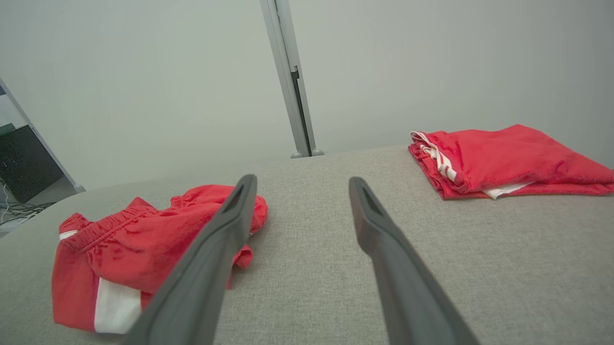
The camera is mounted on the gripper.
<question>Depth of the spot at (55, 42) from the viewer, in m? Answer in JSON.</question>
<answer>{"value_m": 0.666}</answer>
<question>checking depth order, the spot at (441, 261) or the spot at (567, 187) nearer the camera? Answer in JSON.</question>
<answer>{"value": "spot at (441, 261)"}</answer>
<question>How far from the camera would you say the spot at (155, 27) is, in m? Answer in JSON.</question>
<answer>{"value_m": 0.619}</answer>
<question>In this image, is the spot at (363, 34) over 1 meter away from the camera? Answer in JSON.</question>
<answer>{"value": false}</answer>
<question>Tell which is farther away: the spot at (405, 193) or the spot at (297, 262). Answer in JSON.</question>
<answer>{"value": "spot at (405, 193)"}</answer>
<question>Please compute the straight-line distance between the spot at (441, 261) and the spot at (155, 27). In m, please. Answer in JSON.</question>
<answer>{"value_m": 0.819}</answer>
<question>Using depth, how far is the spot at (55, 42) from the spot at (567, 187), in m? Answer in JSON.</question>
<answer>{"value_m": 1.207}</answer>
